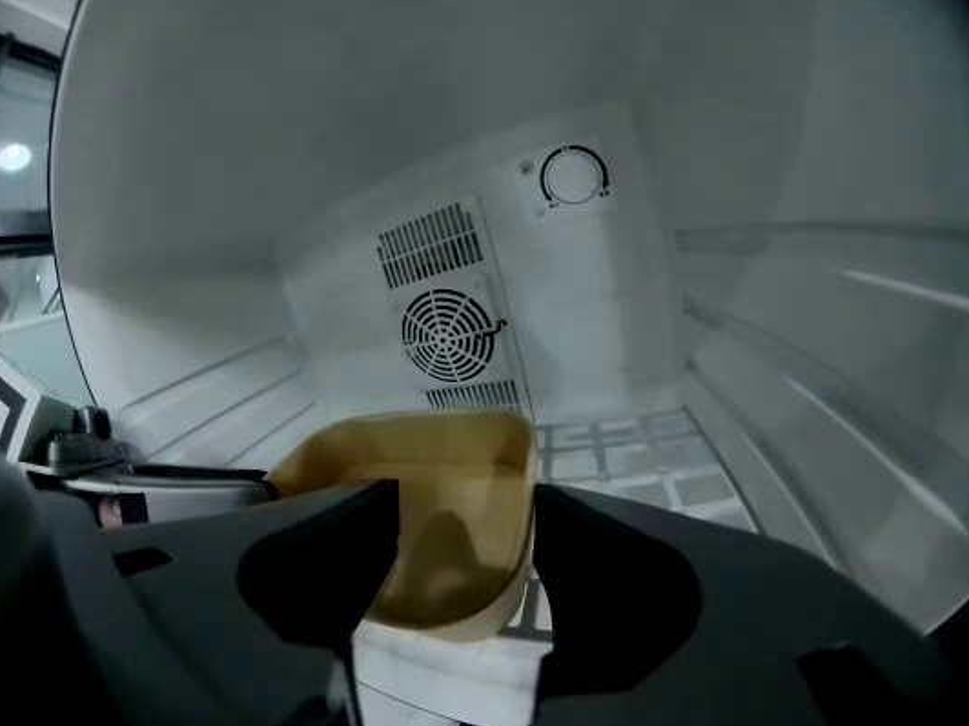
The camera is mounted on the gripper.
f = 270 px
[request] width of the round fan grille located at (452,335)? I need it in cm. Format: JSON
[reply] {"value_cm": 8.1}
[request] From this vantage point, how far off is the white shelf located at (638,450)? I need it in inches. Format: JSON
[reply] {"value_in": 6.2}
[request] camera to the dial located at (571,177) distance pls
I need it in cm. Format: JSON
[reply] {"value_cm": 16.2}
